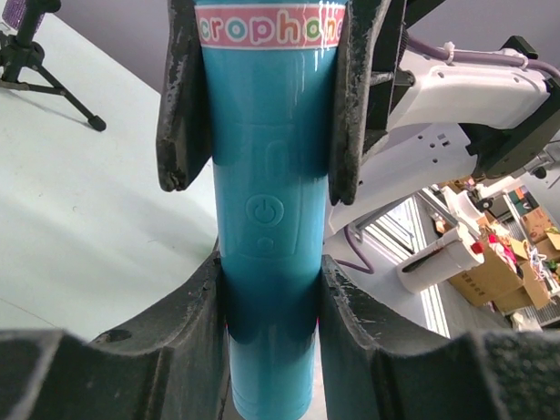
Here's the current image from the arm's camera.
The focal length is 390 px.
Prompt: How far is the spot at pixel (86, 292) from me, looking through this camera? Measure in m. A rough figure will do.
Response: ~0.39 meters

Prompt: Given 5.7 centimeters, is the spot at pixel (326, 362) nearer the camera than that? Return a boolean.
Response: false

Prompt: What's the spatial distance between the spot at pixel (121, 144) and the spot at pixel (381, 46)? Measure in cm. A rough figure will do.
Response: ~47 centimeters

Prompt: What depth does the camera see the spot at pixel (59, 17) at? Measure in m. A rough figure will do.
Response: ~0.65 meters

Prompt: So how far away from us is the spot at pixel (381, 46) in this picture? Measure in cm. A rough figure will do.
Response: ~14 centimeters

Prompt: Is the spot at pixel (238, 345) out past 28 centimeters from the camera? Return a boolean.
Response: false

